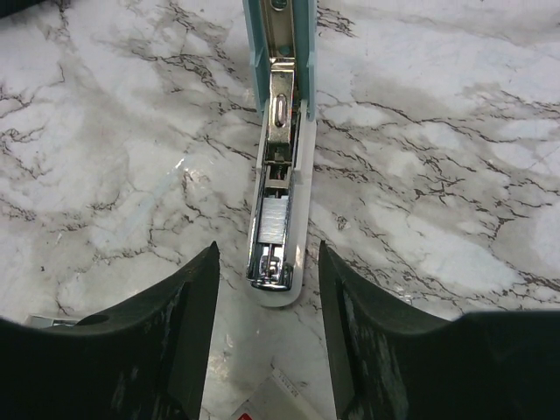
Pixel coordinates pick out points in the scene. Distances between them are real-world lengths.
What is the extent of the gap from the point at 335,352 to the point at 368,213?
0.299 ft

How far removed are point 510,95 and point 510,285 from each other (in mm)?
103

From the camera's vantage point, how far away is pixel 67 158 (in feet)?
0.699

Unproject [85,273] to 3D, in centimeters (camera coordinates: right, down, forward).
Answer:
(-11.1, 3.5, 19.1)

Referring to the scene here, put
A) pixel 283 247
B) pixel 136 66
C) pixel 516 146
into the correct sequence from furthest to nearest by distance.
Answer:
pixel 136 66 > pixel 516 146 > pixel 283 247

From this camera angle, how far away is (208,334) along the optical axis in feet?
0.412

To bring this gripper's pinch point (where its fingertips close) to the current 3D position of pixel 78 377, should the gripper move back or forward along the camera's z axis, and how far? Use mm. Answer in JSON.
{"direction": "back", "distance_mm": 97}

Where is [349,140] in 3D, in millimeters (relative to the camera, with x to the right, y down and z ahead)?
(37, -40, 191)

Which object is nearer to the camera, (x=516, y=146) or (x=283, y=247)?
(x=283, y=247)

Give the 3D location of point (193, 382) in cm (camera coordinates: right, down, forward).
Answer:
(-2.7, 5.3, 10.5)

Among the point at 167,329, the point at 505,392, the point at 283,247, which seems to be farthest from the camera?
the point at 283,247

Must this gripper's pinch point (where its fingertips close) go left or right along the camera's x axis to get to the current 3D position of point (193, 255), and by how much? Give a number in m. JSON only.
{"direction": "left", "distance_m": 0.042}

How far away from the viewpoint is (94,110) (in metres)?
0.220

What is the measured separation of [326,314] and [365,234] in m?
0.065

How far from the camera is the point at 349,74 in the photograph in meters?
0.202

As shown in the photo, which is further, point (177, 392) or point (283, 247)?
point (283, 247)

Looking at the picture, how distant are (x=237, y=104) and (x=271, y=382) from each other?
15.4 centimetres

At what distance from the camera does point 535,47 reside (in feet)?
0.626

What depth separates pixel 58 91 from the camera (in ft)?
0.749

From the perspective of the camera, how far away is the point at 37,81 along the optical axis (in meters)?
0.233

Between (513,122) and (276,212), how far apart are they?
13.7 cm

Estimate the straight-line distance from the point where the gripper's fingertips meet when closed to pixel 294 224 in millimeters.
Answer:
36

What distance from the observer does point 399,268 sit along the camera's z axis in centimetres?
17.0

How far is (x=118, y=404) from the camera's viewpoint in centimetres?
6.3

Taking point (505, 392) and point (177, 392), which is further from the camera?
point (177, 392)

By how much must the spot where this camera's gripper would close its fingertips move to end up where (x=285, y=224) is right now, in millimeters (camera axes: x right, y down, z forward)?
(8, -14, 9)

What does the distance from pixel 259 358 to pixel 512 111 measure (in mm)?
185
